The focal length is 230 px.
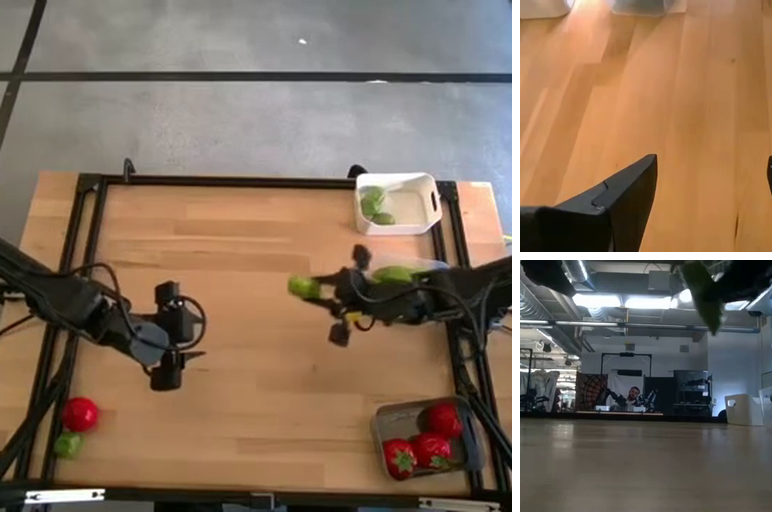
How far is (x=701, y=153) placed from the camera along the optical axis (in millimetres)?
301

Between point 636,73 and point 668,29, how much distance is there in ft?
0.35

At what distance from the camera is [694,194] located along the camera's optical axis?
0.28 meters

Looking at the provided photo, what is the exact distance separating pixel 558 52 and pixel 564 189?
262 mm

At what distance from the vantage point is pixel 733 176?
276 mm

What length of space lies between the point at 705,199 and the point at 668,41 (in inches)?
10.89

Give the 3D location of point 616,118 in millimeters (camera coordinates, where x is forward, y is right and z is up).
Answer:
(362, -44, 12)

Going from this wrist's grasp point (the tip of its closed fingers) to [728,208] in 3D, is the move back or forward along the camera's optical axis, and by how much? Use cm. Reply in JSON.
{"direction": "forward", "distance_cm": 15.7}

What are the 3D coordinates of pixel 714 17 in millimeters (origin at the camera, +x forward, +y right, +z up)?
(403, 125, 201)

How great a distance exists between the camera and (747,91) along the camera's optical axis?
32.1 cm

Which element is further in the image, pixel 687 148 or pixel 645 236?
pixel 687 148

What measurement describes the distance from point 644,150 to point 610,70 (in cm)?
16.6

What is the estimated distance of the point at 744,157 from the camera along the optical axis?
0.28 meters

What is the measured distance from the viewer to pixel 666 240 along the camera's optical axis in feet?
0.88

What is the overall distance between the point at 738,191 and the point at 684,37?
278 mm

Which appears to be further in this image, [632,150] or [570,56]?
[570,56]

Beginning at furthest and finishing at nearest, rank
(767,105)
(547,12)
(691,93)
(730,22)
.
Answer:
(547,12) > (730,22) > (691,93) > (767,105)

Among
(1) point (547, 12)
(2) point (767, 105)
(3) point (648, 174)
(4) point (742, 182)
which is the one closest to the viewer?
(3) point (648, 174)

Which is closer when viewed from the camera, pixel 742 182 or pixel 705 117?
pixel 742 182

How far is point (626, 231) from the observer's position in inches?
3.09

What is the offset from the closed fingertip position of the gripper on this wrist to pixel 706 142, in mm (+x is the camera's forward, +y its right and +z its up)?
(200, 53, -3)

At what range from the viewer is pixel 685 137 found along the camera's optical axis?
1.040ft

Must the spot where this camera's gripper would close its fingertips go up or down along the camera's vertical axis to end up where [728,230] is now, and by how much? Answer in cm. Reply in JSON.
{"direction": "down", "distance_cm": 10.4}

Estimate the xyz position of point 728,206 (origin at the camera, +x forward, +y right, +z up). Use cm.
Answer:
(26.3, 10.1, -9.9)

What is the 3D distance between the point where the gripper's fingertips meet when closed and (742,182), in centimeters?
19.5

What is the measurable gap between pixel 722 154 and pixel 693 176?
0.163 feet

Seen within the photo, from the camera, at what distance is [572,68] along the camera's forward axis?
43.2 centimetres
